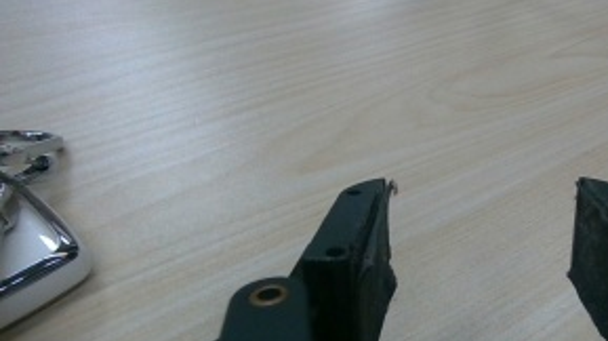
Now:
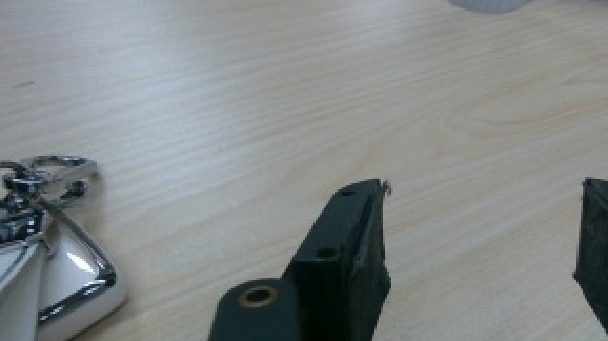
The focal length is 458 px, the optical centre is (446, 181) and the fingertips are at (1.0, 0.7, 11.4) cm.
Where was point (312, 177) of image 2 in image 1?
[289, 151]
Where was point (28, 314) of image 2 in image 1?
out of view
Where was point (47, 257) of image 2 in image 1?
[5, 231]
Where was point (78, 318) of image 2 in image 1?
[41, 291]
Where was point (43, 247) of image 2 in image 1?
[1, 220]
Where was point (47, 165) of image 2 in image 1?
[9, 140]
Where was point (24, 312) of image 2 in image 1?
out of view
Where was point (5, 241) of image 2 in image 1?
out of view
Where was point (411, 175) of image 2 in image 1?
[392, 147]
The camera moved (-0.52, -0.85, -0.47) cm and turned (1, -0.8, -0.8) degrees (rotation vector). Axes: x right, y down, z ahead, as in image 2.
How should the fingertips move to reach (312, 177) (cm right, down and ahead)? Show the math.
In image 1: (289, 151)
Lens distortion: small
Corrected for the turn = (289, 151) rotated by (-1, 0.8, 0.8) degrees = (297, 157)
Shift in y = 157 − 177 = -20 px
Pixels from centre = 157 − 181 = -24 px
Depth = (focal length × move down − pixels from centre × move ahead) ÷ shift = (458 × (-0.85) − (-24) × (-0.47)) ÷ (-20) = (-389.3 − 11.28) ÷ (-20) = -400.58 ÷ (-20) = 20.0 cm
Right of the camera = (x − centre x) × depth ÷ focal length = (312 − 446) × 20.0 ÷ 458 = -5.9 cm
Down from the camera = (y − centre y) × depth ÷ focal length = (177 − 181) × 20.0 ÷ 458 = -0.2 cm
From the fingertips = (right, down, depth) − fingertips = (-5.9, -0.2, 20.0) − (1.0, 0.7, 11.4) = (-6.9, -0.9, 8.6) cm
Is that point where the fingertips would close? no
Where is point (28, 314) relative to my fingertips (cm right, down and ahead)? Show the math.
In image 1: out of view, so can't triangulate
Depth ≈ 12.0 cm
Right of the camera = (x − centre x) × depth ÷ focal length = (28 − 446) × 12.0 ÷ 458 = -11.0 cm
Down from the camera = (y − centre y) × depth ÷ focal length = (314 − 181) × 12.0 ÷ 458 = 3.5 cm
From the fingertips = (right, down, depth) − fingertips = (-11.0, 3.5, 12.0) − (1.0, 0.7, 11.4) = (-12.0, 2.8, 0.6) cm
Is that point where the fingertips would close? no
